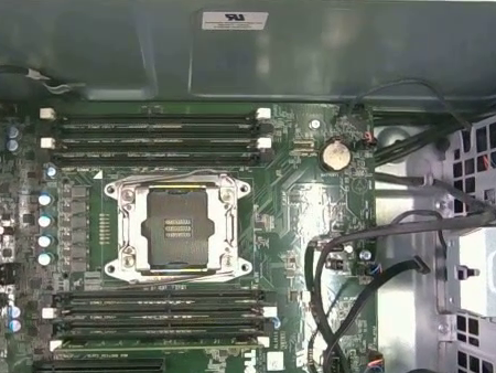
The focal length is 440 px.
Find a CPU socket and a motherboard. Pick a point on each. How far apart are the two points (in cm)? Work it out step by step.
CPU socket: pixel (178, 221), depth ≈ 30.7 cm
Motherboard: pixel (124, 266), depth ≈ 30.2 cm
Gap across the image ≈ 4.9 cm
Depth gap = 30.7 − 30.2 = 0.5 cm
Distance = √(gap across the image² + depth gap²) = √(4.9² + 0.5²) = 4.9 cm
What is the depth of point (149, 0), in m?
0.168
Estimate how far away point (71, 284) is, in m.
0.306
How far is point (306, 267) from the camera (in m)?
0.311
